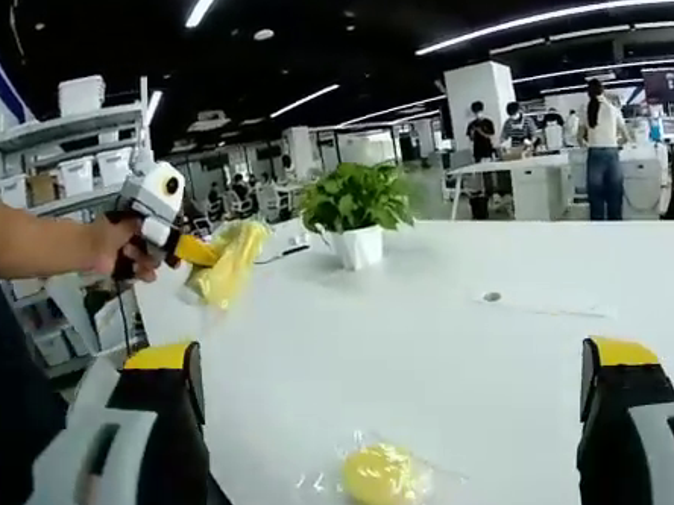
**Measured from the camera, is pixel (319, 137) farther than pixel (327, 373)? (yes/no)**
yes

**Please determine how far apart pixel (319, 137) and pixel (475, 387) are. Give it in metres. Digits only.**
5.78

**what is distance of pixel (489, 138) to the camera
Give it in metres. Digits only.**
4.19

